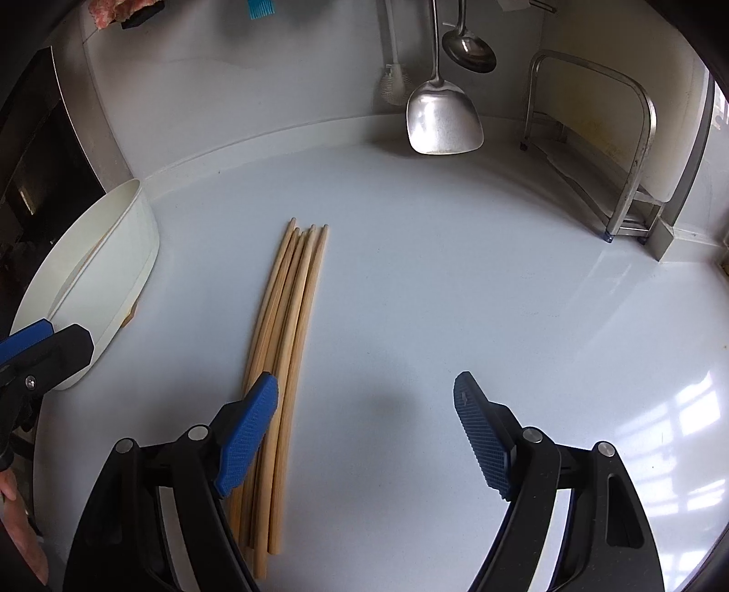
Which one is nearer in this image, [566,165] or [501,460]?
[501,460]

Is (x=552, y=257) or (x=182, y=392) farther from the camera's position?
(x=552, y=257)

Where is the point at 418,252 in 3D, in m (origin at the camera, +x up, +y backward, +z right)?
(0.044, -0.206, 0.039)

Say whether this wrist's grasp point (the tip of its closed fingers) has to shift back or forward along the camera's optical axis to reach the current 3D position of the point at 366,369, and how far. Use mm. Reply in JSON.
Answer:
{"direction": "forward", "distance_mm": 26}

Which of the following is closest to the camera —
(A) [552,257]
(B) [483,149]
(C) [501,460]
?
(C) [501,460]

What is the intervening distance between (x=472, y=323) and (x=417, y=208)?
0.13 m

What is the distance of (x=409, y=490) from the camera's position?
0.11m

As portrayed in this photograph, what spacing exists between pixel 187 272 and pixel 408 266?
201 millimetres

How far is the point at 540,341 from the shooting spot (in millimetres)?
152

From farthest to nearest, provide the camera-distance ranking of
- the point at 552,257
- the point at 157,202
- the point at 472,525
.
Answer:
the point at 157,202 → the point at 552,257 → the point at 472,525

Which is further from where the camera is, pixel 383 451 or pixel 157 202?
pixel 157 202

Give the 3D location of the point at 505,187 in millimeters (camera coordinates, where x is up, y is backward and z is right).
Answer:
(132, -256, 150)

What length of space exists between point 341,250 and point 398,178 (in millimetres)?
125

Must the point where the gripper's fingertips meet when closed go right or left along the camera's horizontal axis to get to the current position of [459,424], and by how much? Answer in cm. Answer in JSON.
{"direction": "right", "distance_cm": 4.7}

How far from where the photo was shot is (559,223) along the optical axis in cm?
21.5

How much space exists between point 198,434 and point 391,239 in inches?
7.48

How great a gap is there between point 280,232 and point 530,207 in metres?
0.24

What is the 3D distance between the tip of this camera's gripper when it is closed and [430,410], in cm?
3.7

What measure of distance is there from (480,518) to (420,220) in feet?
0.72

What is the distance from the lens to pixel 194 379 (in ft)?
0.53

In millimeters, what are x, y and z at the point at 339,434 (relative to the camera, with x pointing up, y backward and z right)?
(-65, -135, -14)

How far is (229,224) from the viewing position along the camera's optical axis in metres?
0.26

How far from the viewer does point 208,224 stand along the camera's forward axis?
10.67 inches

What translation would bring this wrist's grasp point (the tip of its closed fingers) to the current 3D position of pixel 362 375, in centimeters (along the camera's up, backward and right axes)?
(0.0, -2.4, -0.3)

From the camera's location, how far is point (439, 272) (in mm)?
193

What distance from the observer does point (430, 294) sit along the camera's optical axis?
182mm

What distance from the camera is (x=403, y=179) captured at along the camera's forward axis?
0.27 m
